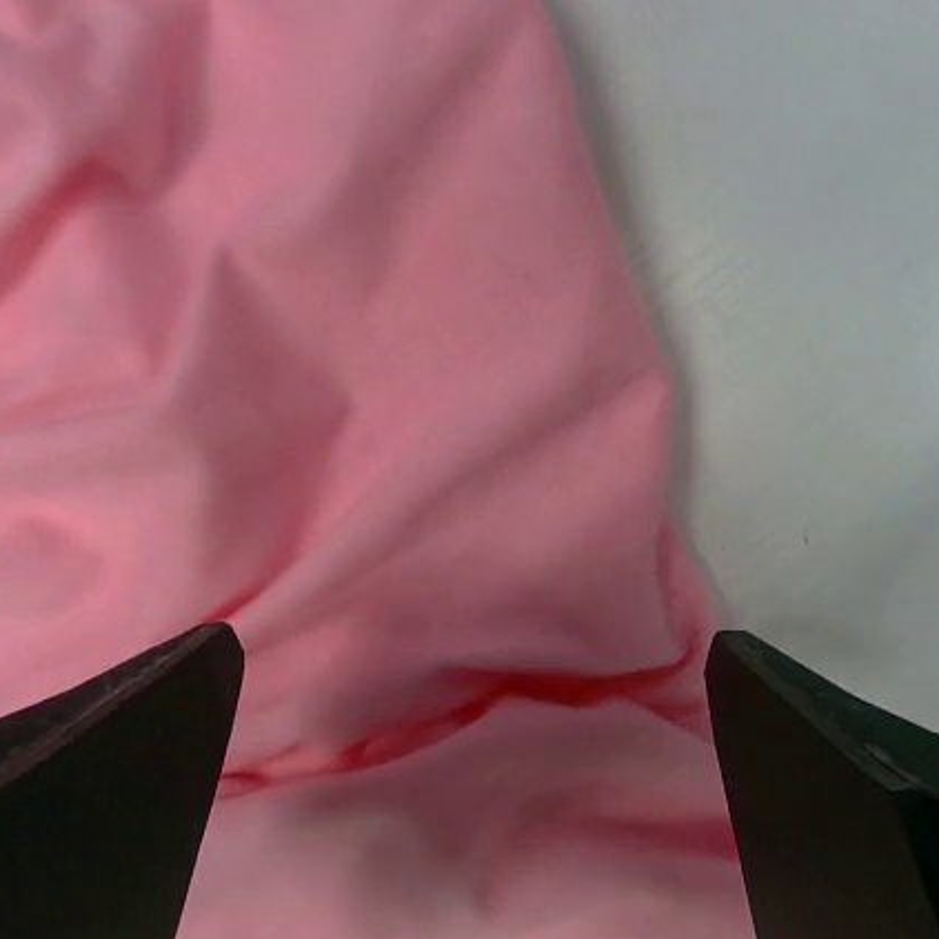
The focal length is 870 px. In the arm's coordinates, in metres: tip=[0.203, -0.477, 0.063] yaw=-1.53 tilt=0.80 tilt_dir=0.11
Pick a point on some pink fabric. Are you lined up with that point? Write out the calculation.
Pink fabric: pixel (225, 309)
Spot straight below the gripper: (481, 619)
Offset right in the picture ≈ -0.055 m
Offset up in the picture ≈ 0.063 m
Picture right, in the arm's axes = (cos(yaw), sin(yaw)) = (cos(-1.53), sin(-1.53)) = (0.041, -0.999)
Picture up, in the arm's axes = (-sin(yaw), cos(yaw)) = (0.999, 0.041)
Move = offset right · picture right + offset up · picture up = -0.055 · (0.041, -0.999) + 0.063 · (0.999, 0.041) = (0.061, 0.058) m
Goal = tip + move = (0.203, -0.477) + (0.061, 0.058) = (0.264, -0.419) m
Distance to move = √(0.061² + 0.058²) = 0.084 m
Lined up (within 0.02 m)? 0.084 ≥ 0.02, so no
